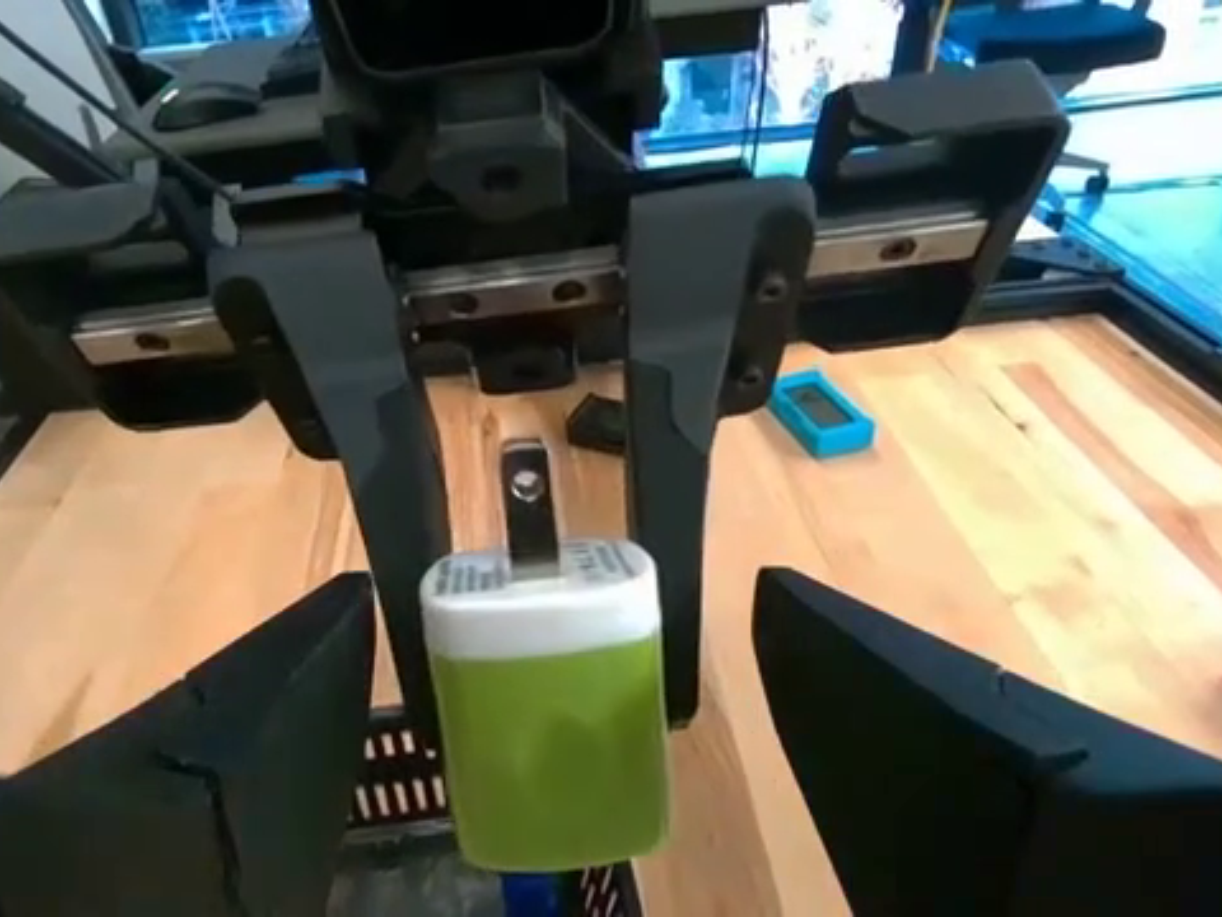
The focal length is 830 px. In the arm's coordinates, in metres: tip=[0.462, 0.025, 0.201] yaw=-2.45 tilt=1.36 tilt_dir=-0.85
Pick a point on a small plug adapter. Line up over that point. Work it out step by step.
Small plug adapter: pixel (540, 701)
Going straight down, the gripper lands at: (582, 598)
Gap right in the picture ≈ -0.007 m
Gap up in the picture ≈ -0.021 m
Picture right, in the arm's axes = (cos(yaw), sin(yaw)) = (cos(-2.45), sin(-2.45)) = (-0.770, -0.638)
Picture up, in the arm's axes = (-sin(yaw), cos(yaw)) = (0.638, -0.770)
Move = gap right * picture right + gap up * picture up = -0.007 * (-0.770, -0.638) + (-0.021) * (0.638, -0.770) = (-0.008, 0.021) m
Goal = tip + move = (0.462, 0.025) + (-0.008, 0.021) = (0.454, 0.046) m
Distance to move = sqrt((-0.008)^2 + 0.021^2) = 0.022 m
Lined up before moving (within 0.02 m)? 0.022 >= 0.02, so no
